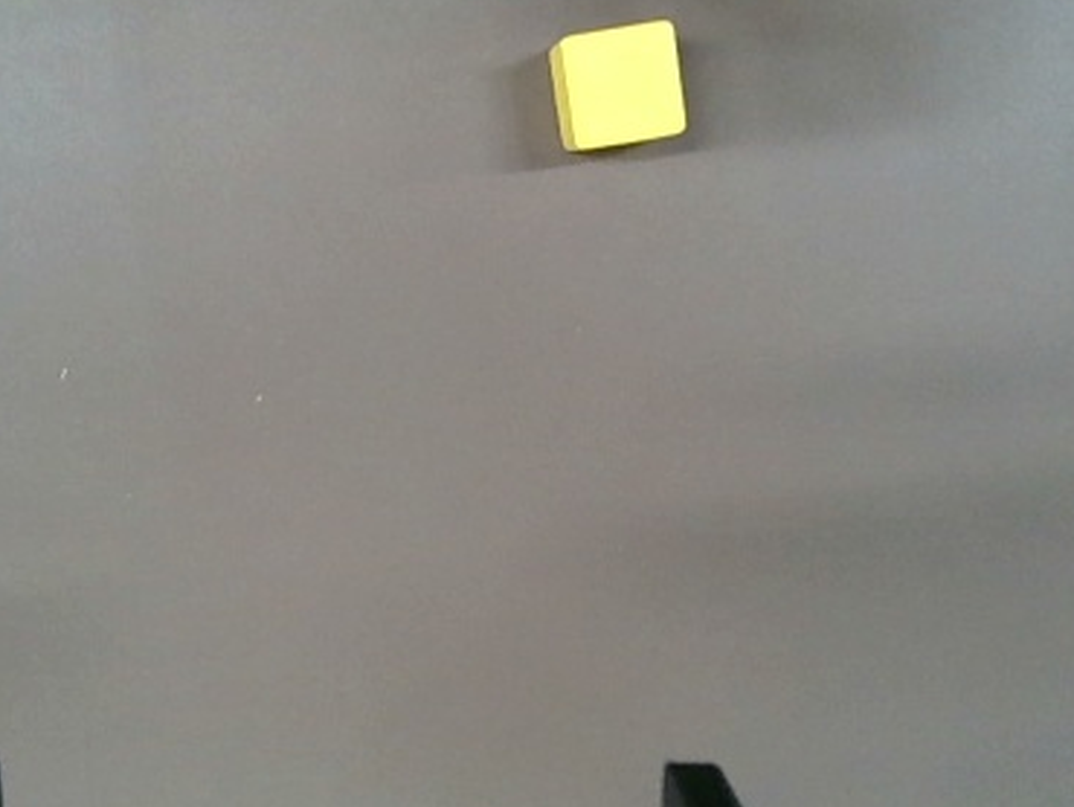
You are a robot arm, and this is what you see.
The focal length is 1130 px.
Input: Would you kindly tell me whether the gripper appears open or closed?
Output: It appears open
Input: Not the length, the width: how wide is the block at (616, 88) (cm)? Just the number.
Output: 6
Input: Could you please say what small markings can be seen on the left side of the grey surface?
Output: A few tiny pale specks
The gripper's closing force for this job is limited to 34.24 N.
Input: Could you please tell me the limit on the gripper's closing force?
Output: 34.24 N
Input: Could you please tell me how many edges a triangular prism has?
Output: Nine edges
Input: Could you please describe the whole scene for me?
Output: A single yellow block with slightly rounded corners rests on a plain grey surface, near the top of the view. Soft shadows fall around it, and a few tiny pale specks are scattered on the surface. A dark object, likely part of the gripper, pokes in at the bottom edge.
